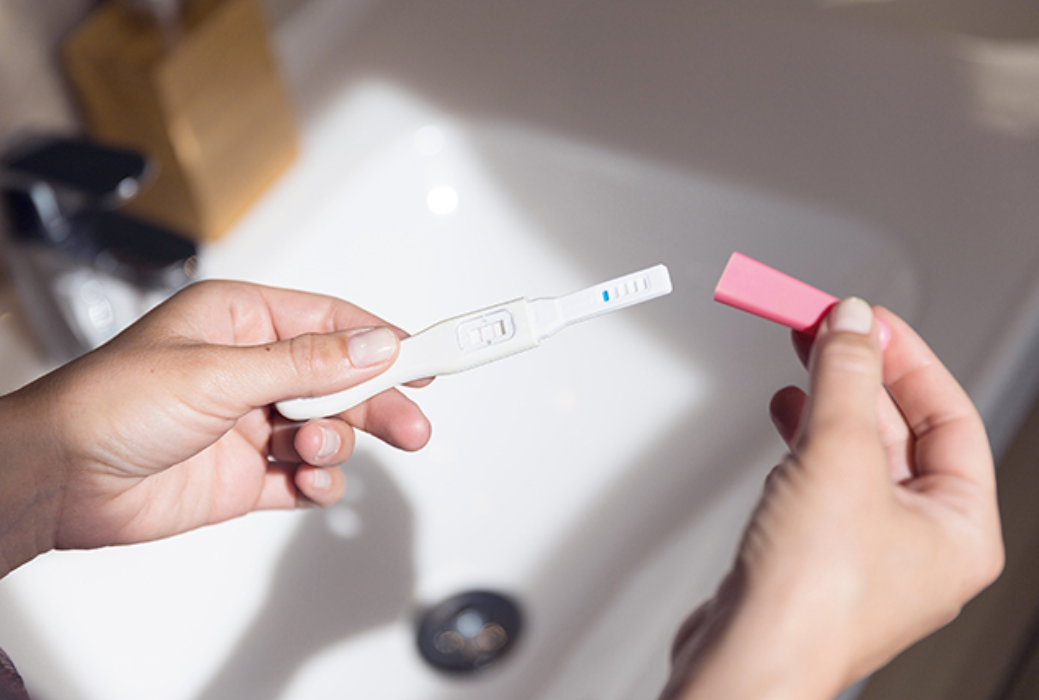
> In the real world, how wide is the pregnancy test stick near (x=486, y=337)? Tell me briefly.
Just about 1.9cm.
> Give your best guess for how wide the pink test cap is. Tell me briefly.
I'd estimate 1.7cm.
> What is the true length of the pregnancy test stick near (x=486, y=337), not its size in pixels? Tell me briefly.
It measures roughly 14.8cm.
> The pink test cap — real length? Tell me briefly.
Around 6.7cm long.
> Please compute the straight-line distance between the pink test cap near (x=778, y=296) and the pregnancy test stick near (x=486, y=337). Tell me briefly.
Straight line: 11.0cm.
